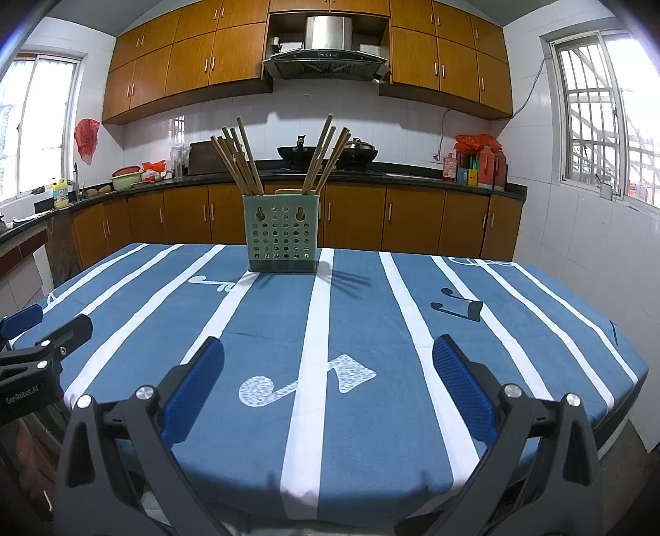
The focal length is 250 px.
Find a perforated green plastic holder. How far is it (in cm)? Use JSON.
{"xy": [280, 222], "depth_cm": 43.0}
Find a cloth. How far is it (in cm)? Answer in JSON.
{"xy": [328, 415], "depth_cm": 19.5}
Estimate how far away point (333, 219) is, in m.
1.585
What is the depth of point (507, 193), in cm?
152.6
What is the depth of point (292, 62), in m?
1.339
